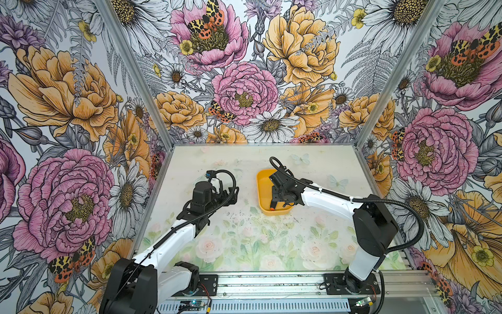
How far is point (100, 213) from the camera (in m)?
0.722
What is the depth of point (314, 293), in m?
0.748
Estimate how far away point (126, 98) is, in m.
0.869
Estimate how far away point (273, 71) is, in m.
0.934
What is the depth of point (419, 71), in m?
0.824
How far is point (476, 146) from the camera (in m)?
0.614
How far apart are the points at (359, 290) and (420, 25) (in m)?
1.016
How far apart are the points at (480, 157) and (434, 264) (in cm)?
43.5
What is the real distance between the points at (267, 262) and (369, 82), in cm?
96.3
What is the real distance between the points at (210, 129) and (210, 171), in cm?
49.7
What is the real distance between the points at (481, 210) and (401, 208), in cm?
33.8
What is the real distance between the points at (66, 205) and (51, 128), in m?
0.226
